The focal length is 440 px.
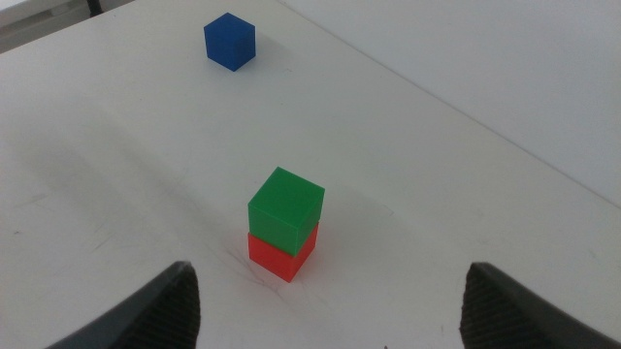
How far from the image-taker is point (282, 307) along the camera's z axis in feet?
1.399

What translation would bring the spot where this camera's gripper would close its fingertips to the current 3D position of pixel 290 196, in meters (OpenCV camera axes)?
(-0.024, -0.012, 0.270)

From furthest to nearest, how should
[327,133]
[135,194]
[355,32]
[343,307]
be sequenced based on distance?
[355,32] > [327,133] > [135,194] > [343,307]

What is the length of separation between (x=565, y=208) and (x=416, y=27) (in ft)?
0.988

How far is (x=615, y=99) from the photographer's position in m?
0.478

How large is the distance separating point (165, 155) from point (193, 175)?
46 mm

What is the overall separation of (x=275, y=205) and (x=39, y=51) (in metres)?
0.454

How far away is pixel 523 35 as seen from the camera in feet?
1.670

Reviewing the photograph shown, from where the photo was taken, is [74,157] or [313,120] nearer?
[74,157]

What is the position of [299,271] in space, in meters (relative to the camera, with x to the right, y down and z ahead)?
(-0.011, 0.101, 0.452)

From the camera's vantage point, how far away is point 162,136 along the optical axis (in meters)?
0.540

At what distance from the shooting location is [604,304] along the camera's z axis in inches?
18.31

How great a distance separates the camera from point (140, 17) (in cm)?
67.1

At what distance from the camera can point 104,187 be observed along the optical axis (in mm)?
491

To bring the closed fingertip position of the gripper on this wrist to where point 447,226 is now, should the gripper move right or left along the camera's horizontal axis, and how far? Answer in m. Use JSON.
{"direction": "right", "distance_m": 0.151}

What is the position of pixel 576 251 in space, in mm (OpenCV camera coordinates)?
(303, 89, 502)

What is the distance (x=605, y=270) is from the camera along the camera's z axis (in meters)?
0.491

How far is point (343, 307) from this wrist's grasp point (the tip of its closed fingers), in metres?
0.331

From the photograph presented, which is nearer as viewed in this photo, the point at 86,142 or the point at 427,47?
the point at 86,142

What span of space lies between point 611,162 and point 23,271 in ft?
2.134

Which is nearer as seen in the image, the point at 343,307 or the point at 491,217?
the point at 343,307

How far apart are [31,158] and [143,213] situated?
0.504ft

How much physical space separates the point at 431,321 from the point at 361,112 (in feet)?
0.940

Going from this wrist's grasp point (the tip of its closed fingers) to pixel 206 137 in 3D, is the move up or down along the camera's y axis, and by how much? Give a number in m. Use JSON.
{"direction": "up", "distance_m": 0.077}

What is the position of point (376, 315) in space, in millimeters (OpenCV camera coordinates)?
(65, 139, 432)

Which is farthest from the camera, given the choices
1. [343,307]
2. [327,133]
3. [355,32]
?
[355,32]

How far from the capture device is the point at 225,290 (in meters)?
0.432
